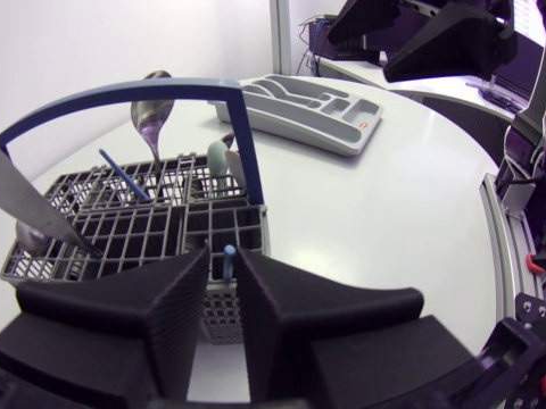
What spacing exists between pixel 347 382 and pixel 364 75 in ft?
3.915

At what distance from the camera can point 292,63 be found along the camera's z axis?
131.8 cm

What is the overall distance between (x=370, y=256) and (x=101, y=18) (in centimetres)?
78.1

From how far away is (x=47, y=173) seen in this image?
0.426 metres

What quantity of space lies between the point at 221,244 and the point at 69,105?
130mm

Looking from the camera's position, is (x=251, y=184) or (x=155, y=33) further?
(x=155, y=33)

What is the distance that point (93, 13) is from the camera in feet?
1.298

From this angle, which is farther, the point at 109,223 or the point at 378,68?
the point at 378,68

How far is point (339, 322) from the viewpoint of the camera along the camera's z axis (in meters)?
0.044

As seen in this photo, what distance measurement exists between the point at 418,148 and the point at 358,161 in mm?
180

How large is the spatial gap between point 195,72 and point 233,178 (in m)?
0.798

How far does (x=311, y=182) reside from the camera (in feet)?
1.338

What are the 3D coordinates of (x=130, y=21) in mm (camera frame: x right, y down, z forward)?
(-379, -518, 504)

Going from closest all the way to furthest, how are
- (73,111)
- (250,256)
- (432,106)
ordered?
1. (250,256)
2. (73,111)
3. (432,106)

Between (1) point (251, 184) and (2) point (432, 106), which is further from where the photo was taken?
(2) point (432, 106)

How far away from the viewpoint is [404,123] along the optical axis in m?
0.602

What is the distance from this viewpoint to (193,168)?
0.726 ft

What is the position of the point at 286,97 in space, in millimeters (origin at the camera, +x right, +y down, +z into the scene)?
(43, -291, 663)

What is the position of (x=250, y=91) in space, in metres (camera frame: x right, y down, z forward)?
(-0.051, -0.298, 0.635)

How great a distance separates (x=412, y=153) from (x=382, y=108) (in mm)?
173

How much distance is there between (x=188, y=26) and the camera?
27.43 inches

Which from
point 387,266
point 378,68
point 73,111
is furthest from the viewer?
point 378,68

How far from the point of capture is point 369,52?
4.056 ft
